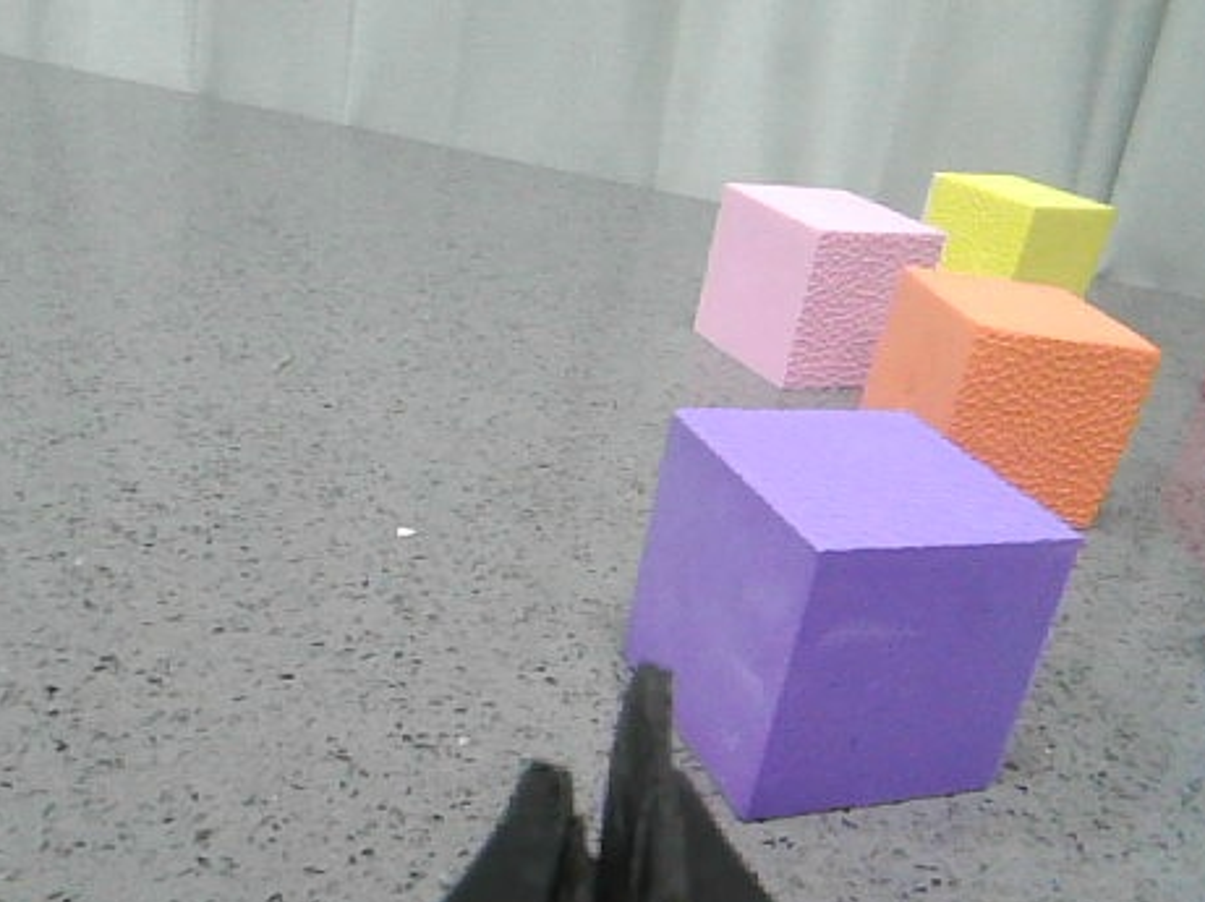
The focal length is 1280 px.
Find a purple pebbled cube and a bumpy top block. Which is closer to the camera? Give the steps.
Purple pebbled cube: pixel (845, 600), depth ≈ 22.2 cm
Bumpy top block: pixel (1020, 228), depth ≈ 56.4 cm
Depths: 22.2 < 56.4
Closer to the camera: purple pebbled cube
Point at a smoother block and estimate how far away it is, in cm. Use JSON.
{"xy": [806, 260], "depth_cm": 44.7}
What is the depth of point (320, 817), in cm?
22.0
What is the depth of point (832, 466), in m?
0.25
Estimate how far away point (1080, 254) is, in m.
0.59
